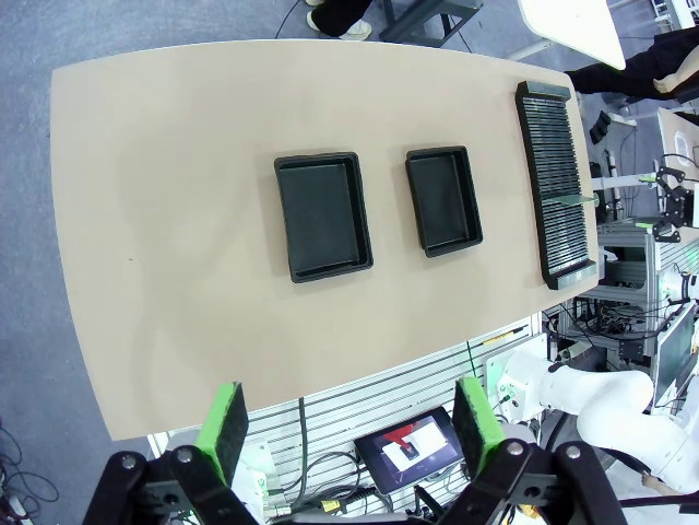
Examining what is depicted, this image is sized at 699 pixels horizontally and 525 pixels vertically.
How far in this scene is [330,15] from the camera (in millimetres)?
1308

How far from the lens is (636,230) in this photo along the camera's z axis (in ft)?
5.149

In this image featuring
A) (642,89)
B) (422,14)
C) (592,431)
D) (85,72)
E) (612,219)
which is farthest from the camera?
(612,219)

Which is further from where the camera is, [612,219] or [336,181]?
[612,219]

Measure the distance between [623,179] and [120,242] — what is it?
6.495ft

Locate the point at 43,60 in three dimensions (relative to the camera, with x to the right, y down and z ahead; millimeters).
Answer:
(-1174, -793, 1018)

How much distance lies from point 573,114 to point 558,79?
0.340 feet

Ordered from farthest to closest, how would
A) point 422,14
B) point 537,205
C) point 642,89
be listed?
point 642,89, point 422,14, point 537,205

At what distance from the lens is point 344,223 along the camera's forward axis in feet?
2.114

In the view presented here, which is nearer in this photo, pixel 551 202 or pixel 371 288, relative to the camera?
pixel 371 288

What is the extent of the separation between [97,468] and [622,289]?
8.305 ft

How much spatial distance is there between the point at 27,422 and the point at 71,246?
4.068 ft

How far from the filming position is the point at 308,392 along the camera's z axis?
0.638 metres

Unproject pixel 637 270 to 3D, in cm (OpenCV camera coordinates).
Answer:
(167.1, 1.7, 185.6)

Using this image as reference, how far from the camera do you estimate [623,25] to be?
101.96 inches

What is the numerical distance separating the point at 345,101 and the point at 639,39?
4145 mm

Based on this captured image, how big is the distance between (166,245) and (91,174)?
161 millimetres

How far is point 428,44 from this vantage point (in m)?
1.695

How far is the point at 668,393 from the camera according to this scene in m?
1.485

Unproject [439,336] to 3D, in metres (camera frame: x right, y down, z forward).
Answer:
(0.174, 0.132, 0.739)

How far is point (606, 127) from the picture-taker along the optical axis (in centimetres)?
232.7

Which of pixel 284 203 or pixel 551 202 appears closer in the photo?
pixel 284 203

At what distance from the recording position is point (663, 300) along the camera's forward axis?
4.659 ft
